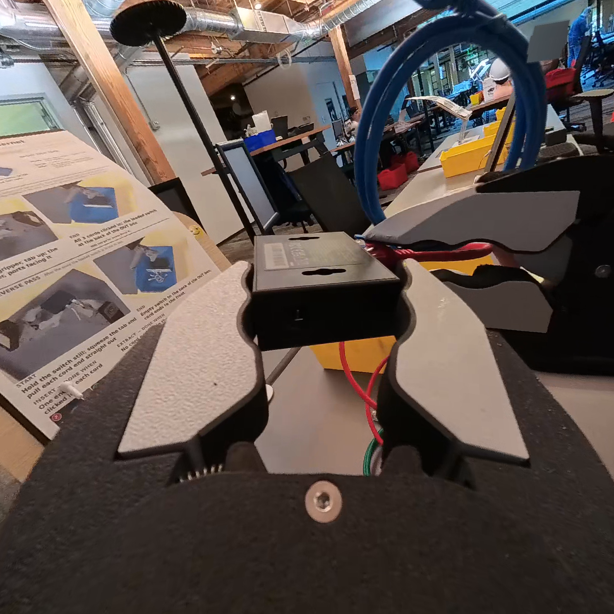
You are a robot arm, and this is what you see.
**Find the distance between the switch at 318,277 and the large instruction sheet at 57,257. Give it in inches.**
approx. 16.2in

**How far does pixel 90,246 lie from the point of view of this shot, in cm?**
approx. 41.5cm

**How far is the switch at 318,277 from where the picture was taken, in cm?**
approx. 11.2cm

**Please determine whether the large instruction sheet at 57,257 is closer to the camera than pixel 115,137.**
yes

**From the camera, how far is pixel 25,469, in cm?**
approx. 32.8cm

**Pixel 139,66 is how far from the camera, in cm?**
approx. 451.1cm

